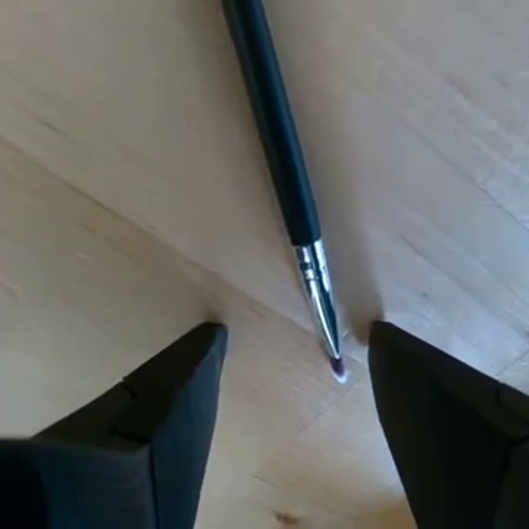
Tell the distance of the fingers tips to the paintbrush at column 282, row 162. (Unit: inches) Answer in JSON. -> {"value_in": 1.7}
